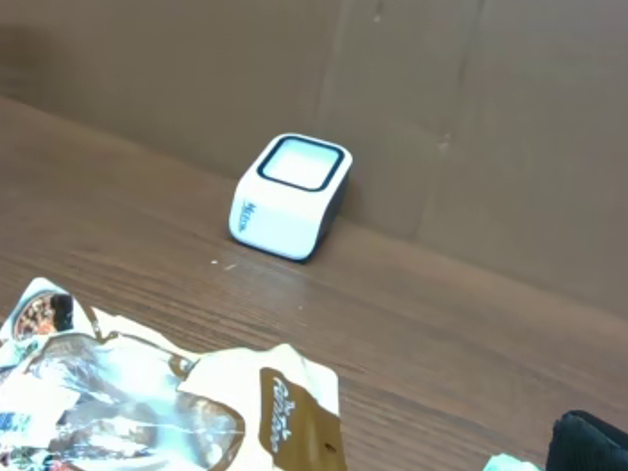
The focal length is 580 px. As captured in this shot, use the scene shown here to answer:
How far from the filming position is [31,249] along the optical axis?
0.484m

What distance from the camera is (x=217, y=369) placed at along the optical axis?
0.356 meters

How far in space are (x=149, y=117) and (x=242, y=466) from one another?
0.601 metres

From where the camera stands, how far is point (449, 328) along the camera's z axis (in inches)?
20.04

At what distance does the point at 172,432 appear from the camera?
305mm

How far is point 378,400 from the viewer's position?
40.2 cm

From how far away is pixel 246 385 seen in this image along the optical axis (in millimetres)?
338

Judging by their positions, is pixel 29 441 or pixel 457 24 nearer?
pixel 29 441

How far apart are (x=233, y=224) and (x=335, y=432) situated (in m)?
0.268

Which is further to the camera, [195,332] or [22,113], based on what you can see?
[22,113]

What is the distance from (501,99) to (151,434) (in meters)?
0.459

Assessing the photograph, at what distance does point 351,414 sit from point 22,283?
0.269 meters

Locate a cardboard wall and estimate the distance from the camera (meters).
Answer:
[514, 85], 0.576 meters

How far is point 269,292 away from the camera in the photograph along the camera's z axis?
501mm

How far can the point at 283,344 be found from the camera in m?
0.407

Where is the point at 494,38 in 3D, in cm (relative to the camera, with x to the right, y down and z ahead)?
(17.4, -19.1, 57.0)

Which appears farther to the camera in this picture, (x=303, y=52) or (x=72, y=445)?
(x=303, y=52)

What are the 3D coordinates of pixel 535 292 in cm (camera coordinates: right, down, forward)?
(22.3, 5.8, 60.4)
